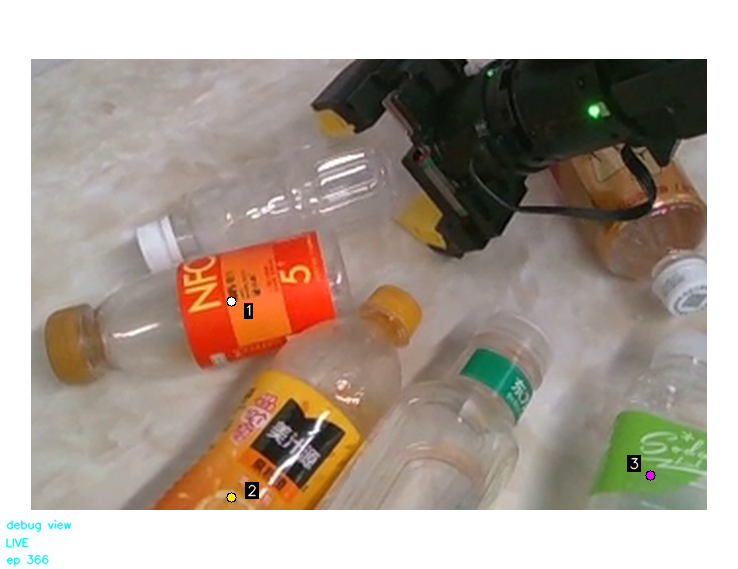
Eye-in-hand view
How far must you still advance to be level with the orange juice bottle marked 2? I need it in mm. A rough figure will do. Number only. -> 157
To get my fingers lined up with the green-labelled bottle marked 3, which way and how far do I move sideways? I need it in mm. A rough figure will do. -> 108 right
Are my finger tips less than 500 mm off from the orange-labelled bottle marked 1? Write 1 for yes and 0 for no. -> 1
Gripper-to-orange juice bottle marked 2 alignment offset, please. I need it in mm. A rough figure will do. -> 63 left; 173 down
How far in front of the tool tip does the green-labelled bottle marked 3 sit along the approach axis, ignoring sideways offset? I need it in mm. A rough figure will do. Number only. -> 165
